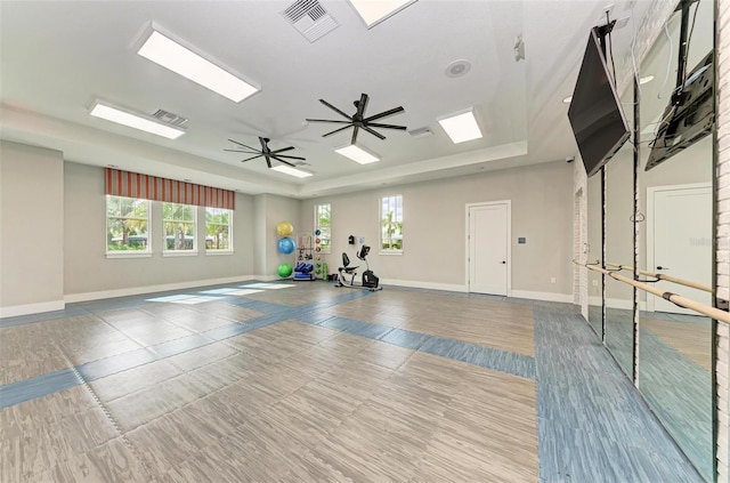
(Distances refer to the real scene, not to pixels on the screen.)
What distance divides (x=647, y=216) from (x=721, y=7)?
411 centimetres

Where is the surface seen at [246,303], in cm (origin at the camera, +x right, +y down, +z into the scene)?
(-266, 139, 584)

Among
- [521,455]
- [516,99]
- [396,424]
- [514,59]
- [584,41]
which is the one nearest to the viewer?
[521,455]

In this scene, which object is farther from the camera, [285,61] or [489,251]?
[489,251]

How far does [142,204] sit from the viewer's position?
23.2 ft

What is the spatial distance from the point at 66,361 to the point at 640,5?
6708 mm

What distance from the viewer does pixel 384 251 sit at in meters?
8.50

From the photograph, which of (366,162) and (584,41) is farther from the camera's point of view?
(366,162)

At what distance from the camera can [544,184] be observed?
20.2 feet

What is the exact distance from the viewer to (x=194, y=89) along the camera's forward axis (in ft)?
12.0

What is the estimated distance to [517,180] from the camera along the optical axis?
6469mm

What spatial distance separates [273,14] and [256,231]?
8121 millimetres

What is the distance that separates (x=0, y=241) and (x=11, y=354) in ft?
10.2

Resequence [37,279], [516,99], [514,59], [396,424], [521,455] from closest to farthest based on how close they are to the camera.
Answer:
[521,455] < [396,424] < [514,59] < [516,99] < [37,279]

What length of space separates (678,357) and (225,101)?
22.2ft

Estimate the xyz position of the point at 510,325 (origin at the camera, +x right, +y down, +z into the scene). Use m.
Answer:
(2.35, 1.37, 4.20)

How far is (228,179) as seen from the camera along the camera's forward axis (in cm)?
736

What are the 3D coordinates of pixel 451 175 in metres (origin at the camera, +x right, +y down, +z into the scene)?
(2.36, -1.81, 7.12)

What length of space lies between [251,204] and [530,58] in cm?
921

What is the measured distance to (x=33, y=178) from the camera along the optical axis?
4.99m

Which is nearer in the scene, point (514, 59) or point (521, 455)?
point (521, 455)

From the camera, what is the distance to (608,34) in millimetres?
2211

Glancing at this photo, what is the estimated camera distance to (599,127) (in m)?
2.12
